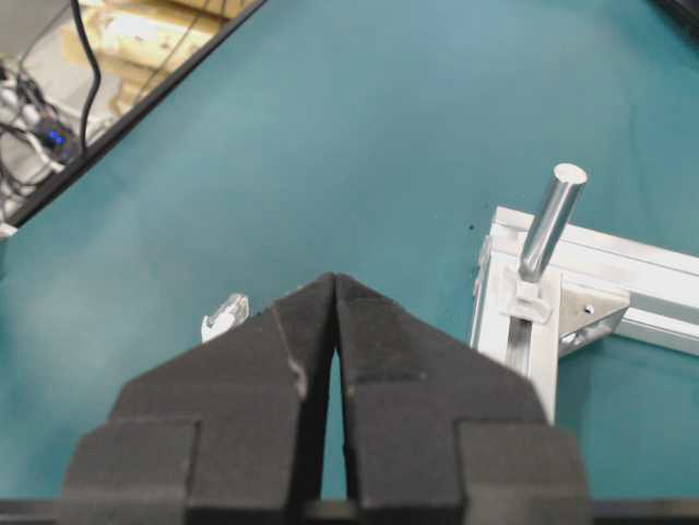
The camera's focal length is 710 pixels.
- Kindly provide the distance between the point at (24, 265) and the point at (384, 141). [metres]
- 0.186 metres
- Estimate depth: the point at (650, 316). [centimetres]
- 29.5 centimetres
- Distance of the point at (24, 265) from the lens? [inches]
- 11.5 inches
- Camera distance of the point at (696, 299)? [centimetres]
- 28.7 centimetres
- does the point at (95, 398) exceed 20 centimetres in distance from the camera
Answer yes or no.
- Yes
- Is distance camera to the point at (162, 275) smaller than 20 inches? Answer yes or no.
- Yes
